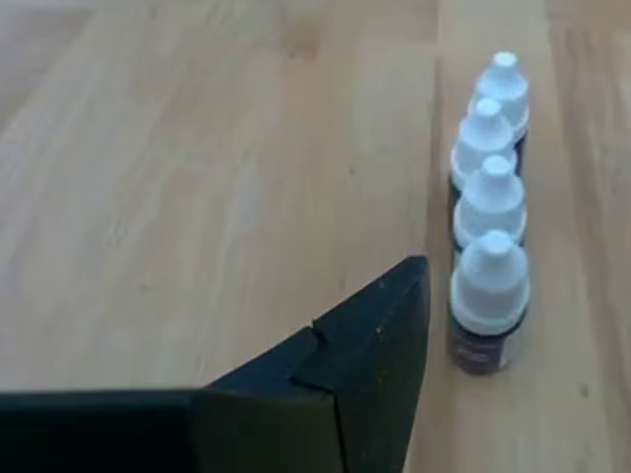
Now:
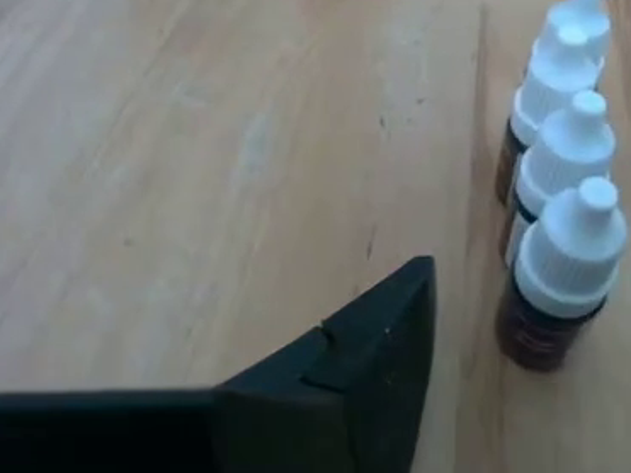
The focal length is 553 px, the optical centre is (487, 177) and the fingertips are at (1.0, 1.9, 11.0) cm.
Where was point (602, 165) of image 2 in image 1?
[511, 214]
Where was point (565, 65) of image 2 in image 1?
[485, 130]
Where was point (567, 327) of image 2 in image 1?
[492, 341]
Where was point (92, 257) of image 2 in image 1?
[117, 301]
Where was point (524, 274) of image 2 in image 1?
[454, 302]
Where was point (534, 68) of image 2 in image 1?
[462, 132]
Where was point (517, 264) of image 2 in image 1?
[451, 293]
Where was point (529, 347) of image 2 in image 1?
[469, 359]
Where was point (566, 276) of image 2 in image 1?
[483, 303]
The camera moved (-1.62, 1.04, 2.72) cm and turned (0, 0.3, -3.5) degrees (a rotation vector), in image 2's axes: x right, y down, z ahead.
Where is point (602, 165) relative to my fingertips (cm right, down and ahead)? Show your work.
Same point in image 1: (511, 214)
Lens distortion: small
Corrected for the turn = (511, 214) rotated by (0, -0.3, 3.5) degrees = (506, 215)
Parallax in x = 506 - 602 = -96 px
Pixels from centre = 506 - 487 = 19 px
Depth = (focal length * move right - pixels from centre * move ahead) / parallax = (553 * (-1.62) - 19 * 2.72) / (-96) = (-895.86 - 51.68) / (-96) = -947.54 / (-96) = 9.9 cm
Right of the camera = (x - centre x) * depth / focal length = (602 - 487) * 9.9 / 553 = 2.1 cm
Down from the camera = (y - centre y) * depth / focal length = (165 - 177) * 9.9 / 553 = -0.2 cm
Offset = (right, down, depth) - fingertips = (2.1, -0.2, 9.9) - (1.0, 1.9, 11.0) = (1.1, -2.1, -1.1) cm
Would the fingertips close on that exact spot? no
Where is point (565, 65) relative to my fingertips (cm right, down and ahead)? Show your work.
Same point in image 1: (485, 130)
Lens distortion: small
Corrected for the turn = (485, 130) rotated by (0, -0.3, 3.5) degrees = (485, 130)
Parallax in x = 485 - 565 = -80 px
Pixels from centre = 485 - 487 = -2 px
Depth = (focal length * move right - pixels from centre * move ahead) / parallax = (553 * (-1.62) - (-2) * 2.72) / (-80) = (-895.86 - (-5.44)) / (-80) = -890.42 / (-80) = 11.1 cm
Right of the camera = (x - centre x) * depth / focal length = (565 - 487) * 11.1 / 553 = 1.6 cm
Down from the camera = (y - centre y) * depth / focal length = (65 - 177) * 11.1 / 553 = -2.2 cm
Offset = (right, down, depth) - fingertips = (1.6, -2.2, 11.1) - (1.0, 1.9, 11.0) = (0.6, -4.1, 0.1) cm
Would the fingertips close on that exact spot? no
